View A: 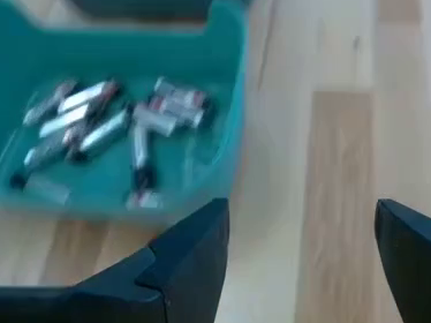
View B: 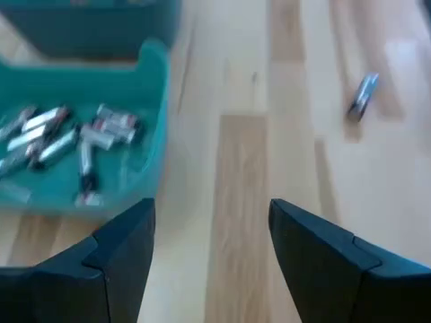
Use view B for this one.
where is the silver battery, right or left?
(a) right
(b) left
(b)
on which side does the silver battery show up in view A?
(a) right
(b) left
(b)
